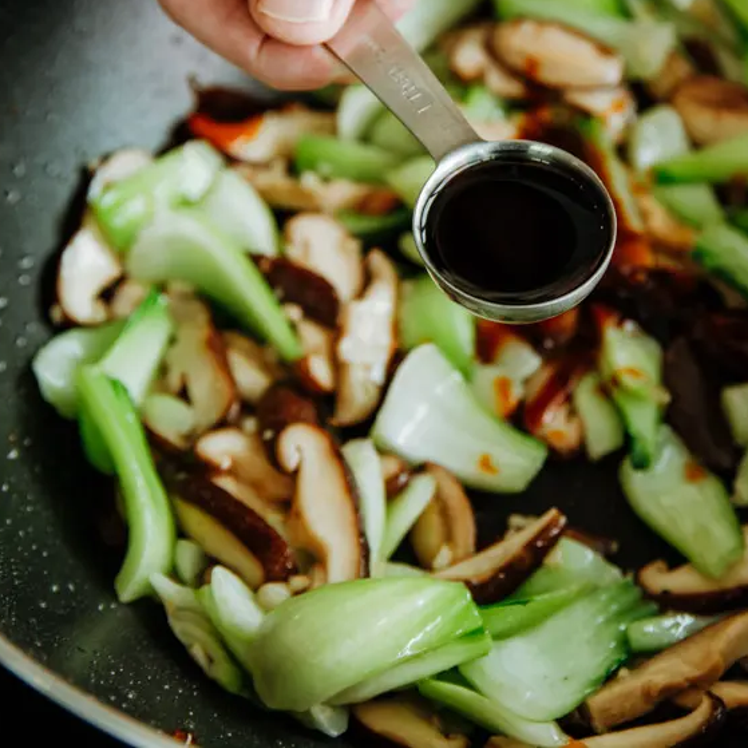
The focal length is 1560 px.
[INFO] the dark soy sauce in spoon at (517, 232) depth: 13in
